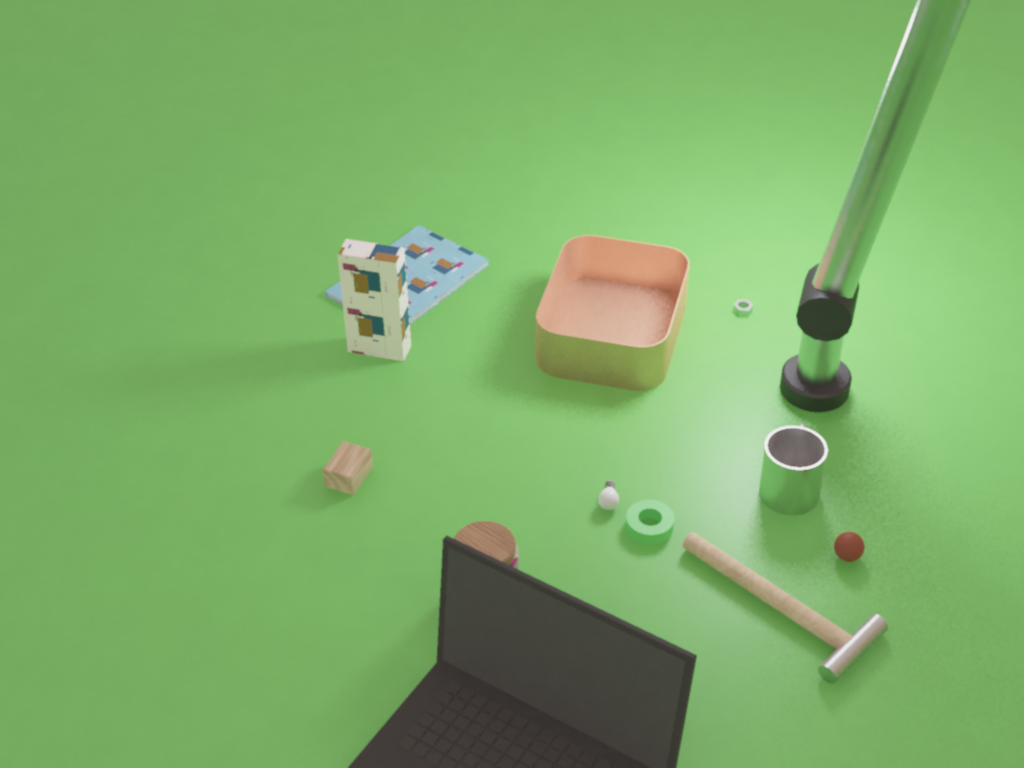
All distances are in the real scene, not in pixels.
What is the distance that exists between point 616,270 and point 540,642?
835mm

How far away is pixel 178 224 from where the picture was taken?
2.667 metres

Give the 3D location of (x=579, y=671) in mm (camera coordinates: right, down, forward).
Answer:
(77, 328, 1835)

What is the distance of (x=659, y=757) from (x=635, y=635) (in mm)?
170

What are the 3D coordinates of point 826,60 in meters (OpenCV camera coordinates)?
(0.593, -0.610, 3.028)

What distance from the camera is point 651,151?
281.0 centimetres

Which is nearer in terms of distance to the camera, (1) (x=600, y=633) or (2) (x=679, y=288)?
(1) (x=600, y=633)

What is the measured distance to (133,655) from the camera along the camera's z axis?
2000 millimetres

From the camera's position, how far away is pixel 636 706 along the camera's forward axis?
180.9 centimetres

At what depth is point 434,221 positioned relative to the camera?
8.743 feet

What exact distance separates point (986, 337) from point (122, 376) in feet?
4.260

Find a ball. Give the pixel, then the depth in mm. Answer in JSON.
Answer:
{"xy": [849, 546], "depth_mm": 2074}

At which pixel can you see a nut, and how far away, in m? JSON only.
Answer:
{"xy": [743, 308], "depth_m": 2.467}

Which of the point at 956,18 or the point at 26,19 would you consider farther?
the point at 26,19

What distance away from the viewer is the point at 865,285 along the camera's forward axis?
2.527 meters

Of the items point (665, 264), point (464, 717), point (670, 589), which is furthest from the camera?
point (665, 264)

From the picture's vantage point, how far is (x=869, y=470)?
87.57 inches

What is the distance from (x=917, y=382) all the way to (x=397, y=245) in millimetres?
847

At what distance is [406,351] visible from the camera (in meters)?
2.410
